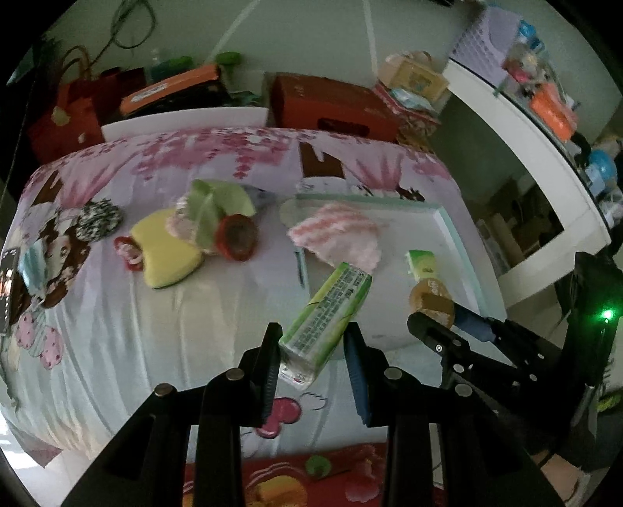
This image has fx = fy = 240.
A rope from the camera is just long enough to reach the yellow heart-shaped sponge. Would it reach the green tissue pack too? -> yes
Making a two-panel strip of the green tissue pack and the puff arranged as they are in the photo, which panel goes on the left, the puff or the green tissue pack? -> the green tissue pack
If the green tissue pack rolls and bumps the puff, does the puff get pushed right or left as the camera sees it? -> right
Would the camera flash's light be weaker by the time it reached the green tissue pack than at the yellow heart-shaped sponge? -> no
